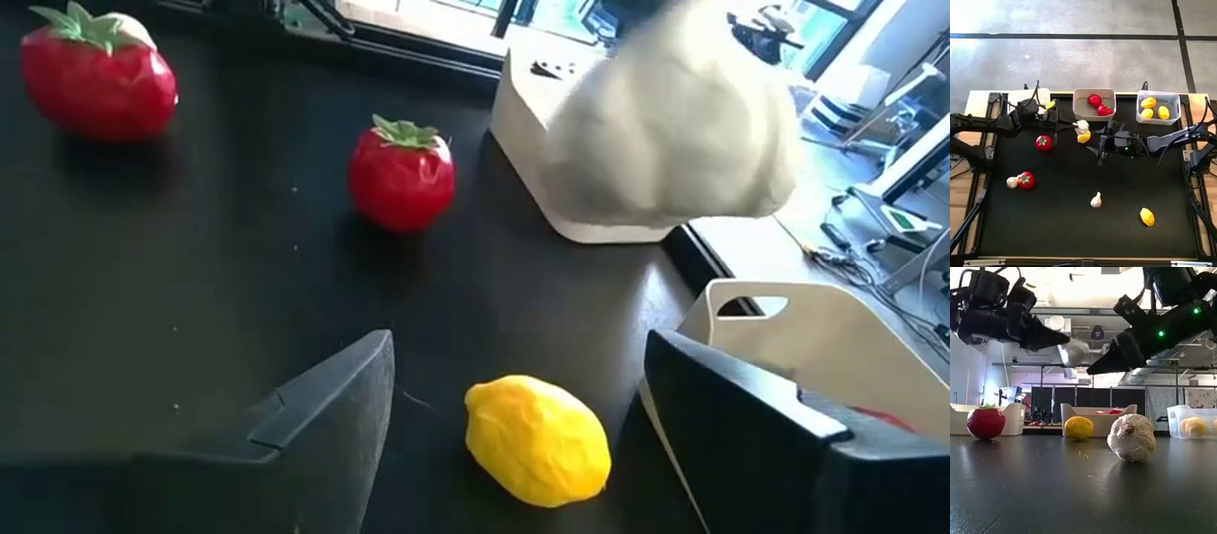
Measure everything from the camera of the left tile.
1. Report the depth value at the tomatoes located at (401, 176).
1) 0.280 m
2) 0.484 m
1)
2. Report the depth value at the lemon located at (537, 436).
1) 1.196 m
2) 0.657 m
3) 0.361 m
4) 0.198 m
4)
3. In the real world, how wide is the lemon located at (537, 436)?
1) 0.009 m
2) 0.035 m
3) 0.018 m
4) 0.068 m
4)
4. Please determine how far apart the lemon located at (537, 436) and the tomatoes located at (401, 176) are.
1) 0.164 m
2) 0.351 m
1)
